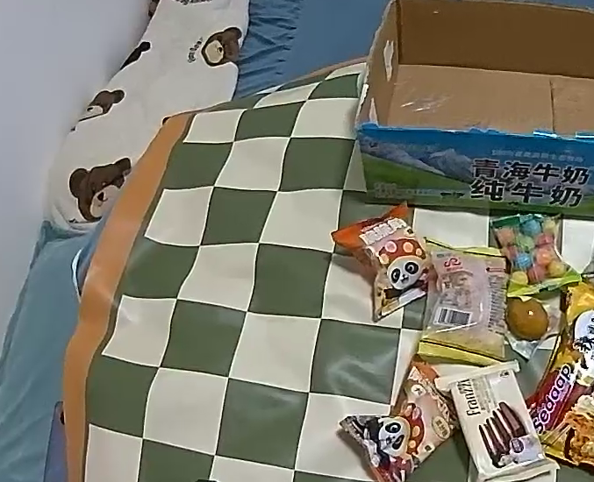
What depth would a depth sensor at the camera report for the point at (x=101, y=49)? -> Roughly 53.4 inches from the viewpoint.
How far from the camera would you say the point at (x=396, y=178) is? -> I'd say 20.1 inches.
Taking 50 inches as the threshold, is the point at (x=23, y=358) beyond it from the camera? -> no
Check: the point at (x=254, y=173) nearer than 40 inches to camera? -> yes
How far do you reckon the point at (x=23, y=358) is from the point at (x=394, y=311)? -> About 30.2 inches.
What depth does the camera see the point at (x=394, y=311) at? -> Looks like 18.9 inches.
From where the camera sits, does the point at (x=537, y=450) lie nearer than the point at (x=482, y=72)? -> yes
